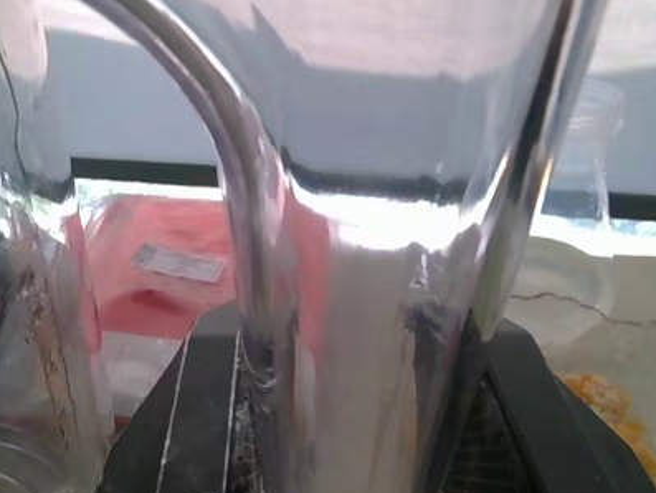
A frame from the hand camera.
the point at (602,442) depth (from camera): 7 cm
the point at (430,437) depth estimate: 7 cm
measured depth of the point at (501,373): 7 cm
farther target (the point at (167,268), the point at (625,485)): the point at (167,268)
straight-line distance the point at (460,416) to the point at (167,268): 32 cm
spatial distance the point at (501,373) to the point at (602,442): 1 cm
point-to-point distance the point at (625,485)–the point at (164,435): 4 cm
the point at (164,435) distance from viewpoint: 6 cm
